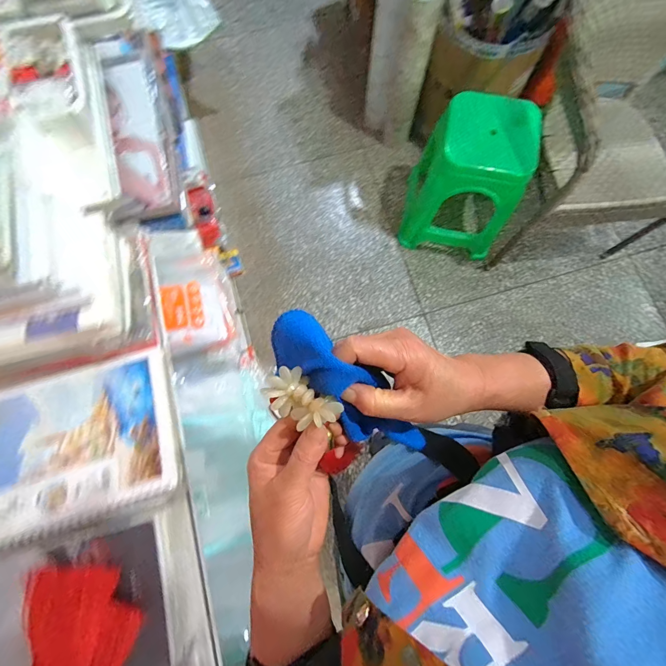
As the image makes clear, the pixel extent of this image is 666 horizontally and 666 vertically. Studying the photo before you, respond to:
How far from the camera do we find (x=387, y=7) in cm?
107.6

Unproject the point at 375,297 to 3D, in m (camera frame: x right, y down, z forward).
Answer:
(0.175, -0.146, 1.373)

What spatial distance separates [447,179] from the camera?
1.089 meters

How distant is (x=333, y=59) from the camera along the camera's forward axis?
62.10 inches

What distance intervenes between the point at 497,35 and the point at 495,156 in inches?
16.40

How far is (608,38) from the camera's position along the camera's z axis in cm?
98.8

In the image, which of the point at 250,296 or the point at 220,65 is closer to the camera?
the point at 250,296

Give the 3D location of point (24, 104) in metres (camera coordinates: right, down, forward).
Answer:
(-0.466, -0.345, 0.509)

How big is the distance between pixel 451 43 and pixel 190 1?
1002 millimetres

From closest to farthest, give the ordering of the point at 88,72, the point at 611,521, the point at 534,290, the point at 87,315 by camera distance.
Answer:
the point at 611,521, the point at 87,315, the point at 88,72, the point at 534,290

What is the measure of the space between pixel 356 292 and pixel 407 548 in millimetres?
1175

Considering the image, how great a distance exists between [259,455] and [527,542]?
0.196 metres

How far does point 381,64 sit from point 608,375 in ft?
4.528

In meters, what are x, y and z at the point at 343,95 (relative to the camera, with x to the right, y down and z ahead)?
(0.047, -1.076, 1.528)

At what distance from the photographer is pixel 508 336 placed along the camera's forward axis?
1338 mm

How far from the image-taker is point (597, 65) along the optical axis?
107.0cm

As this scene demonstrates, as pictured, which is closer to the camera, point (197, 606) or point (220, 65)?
point (197, 606)

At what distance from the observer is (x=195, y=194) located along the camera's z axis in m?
1.145

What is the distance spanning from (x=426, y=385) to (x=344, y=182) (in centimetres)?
142.3

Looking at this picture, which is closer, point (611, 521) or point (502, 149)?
point (611, 521)

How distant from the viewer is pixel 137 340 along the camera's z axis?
21.00 inches

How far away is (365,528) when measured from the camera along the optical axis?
0.350 m

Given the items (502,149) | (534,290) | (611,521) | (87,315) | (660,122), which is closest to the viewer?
(611,521)
